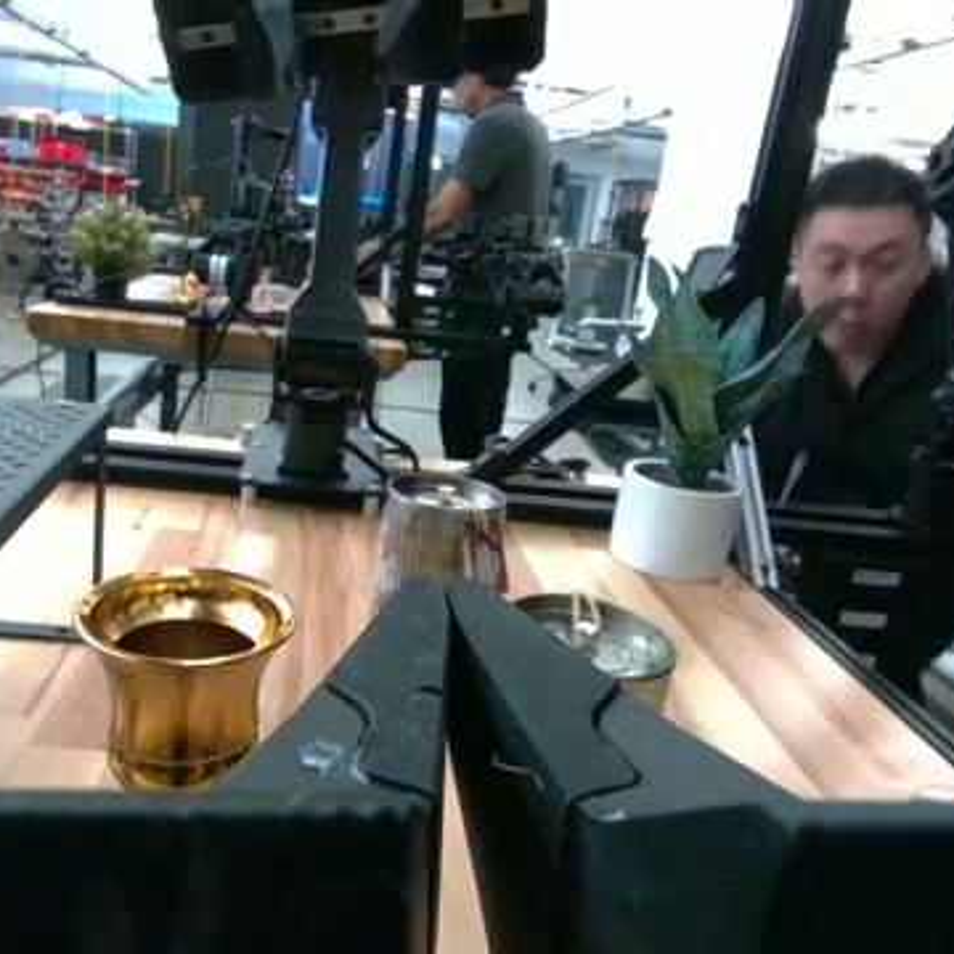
Taken left-right from the claw, the wide brass cup located at (184, 632) is located 3.8 cm left.
